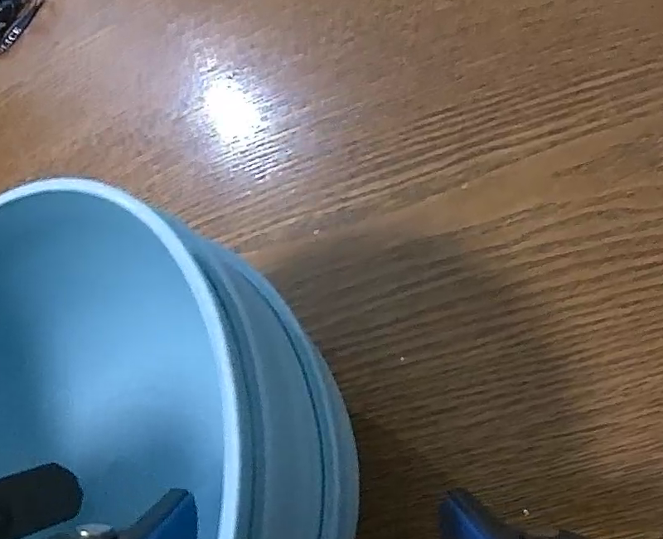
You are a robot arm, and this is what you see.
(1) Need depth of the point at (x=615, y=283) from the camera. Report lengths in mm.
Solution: 186 mm
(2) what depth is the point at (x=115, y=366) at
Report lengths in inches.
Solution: 7.1 in
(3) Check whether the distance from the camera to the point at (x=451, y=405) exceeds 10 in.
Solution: no
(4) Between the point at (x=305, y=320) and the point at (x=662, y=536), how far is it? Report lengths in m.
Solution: 0.145 m
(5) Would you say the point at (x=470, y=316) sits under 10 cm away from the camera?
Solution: no
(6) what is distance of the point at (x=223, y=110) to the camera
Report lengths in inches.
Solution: 11.1 in
